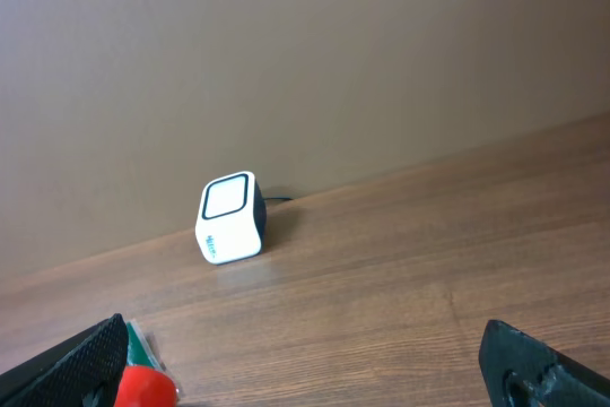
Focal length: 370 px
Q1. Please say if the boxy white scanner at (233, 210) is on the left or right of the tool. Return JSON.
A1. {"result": "left"}

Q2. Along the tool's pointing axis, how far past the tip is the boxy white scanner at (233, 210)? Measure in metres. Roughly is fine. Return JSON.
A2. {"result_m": 0.39}

